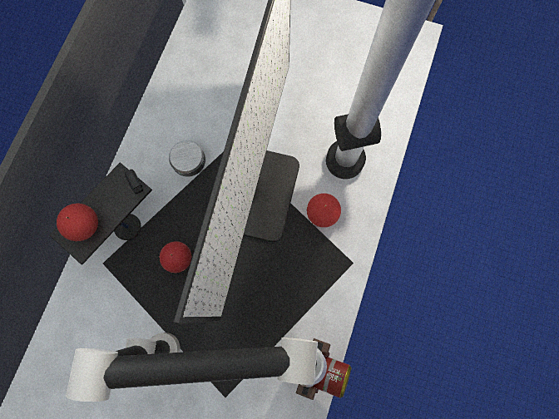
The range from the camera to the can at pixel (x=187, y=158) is 1.065 metres.
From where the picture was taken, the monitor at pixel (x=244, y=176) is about 0.805 metres away.
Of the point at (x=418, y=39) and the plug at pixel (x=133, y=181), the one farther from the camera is the point at (x=418, y=39).
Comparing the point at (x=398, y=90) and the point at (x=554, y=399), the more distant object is the point at (x=554, y=399).
